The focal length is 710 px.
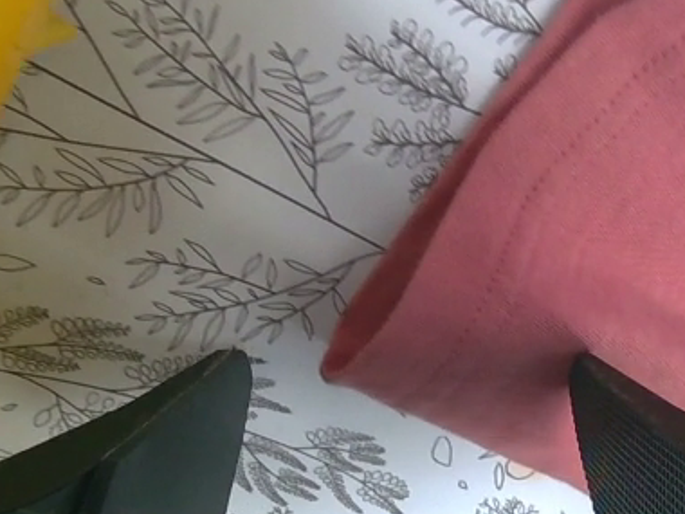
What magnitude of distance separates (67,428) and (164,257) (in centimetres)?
4.5

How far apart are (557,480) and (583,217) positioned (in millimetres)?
70

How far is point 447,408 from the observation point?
0.15 m

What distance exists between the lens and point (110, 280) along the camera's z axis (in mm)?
145

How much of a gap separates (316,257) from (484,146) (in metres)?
0.04

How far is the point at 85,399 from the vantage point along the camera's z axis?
0.15 meters

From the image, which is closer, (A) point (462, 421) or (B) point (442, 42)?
(B) point (442, 42)

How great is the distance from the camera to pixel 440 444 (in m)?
0.17

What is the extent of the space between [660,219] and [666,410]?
56mm

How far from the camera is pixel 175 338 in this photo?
15.1 cm

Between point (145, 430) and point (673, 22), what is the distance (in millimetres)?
116

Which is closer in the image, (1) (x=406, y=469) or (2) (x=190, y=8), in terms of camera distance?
(2) (x=190, y=8)

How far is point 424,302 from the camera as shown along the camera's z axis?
0.14m

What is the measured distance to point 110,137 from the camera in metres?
0.14

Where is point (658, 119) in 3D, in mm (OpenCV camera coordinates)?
(63, -28, 137)

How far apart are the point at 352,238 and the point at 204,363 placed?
0.04m

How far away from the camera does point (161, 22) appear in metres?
0.13

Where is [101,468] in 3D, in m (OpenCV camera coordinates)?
(-0.029, 0.026, 0.088)

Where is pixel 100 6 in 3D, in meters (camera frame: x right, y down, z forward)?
(-0.041, -0.043, 0.126)

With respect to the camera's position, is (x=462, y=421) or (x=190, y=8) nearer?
(x=190, y=8)

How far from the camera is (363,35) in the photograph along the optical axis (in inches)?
5.18
